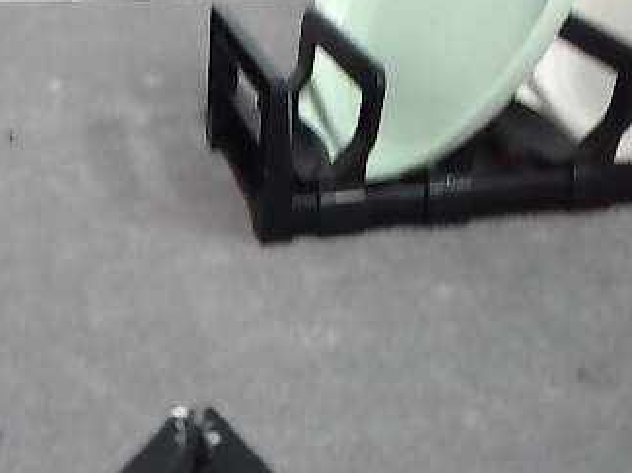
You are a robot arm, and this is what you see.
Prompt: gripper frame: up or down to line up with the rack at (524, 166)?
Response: down

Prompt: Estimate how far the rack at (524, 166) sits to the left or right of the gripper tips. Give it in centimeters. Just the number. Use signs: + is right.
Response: +16.9

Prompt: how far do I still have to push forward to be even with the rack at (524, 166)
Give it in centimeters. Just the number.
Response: 32.9

